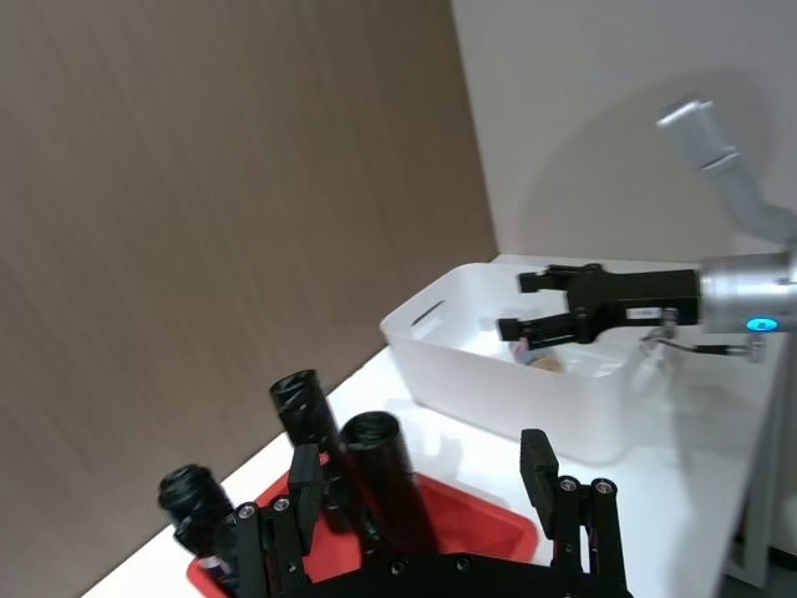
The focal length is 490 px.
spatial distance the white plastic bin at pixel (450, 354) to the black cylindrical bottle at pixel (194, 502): 282 mm
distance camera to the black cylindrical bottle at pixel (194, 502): 359 mm
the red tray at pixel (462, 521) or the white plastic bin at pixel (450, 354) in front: The red tray
